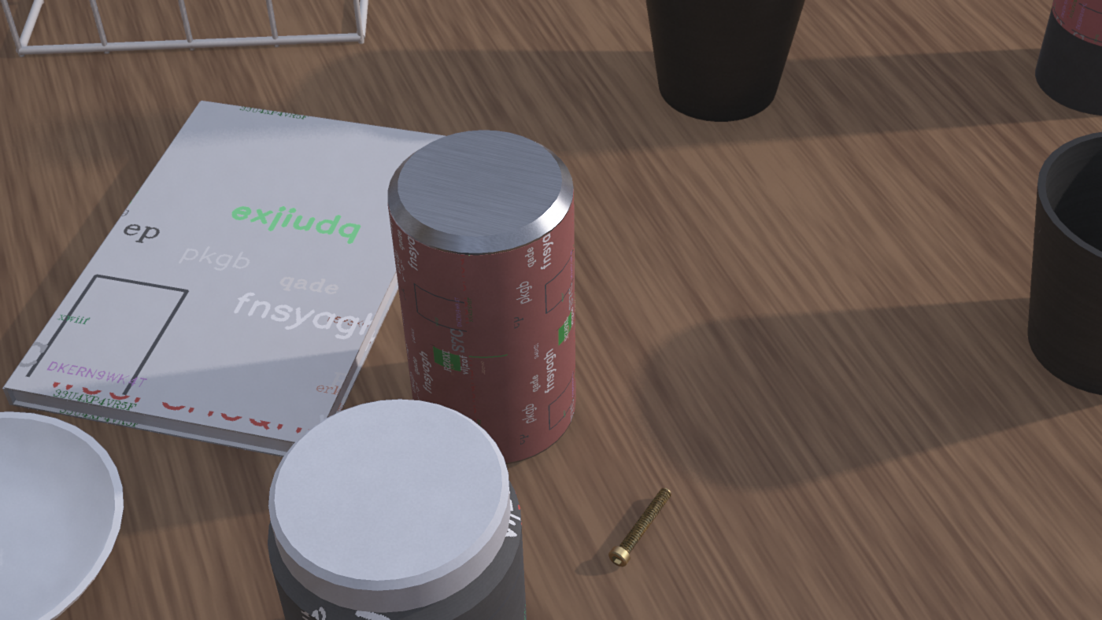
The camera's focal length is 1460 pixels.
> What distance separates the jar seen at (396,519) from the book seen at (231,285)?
The 3D distance between the jar seen at (396,519) and the book seen at (231,285) comes to 247 millimetres.
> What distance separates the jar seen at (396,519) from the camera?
Seen from the camera, the jar seen at (396,519) lies at a depth of 422 millimetres.
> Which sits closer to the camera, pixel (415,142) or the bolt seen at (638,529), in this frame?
Of the bolt seen at (638,529) and pixel (415,142), the one nearer the lens is the bolt seen at (638,529).
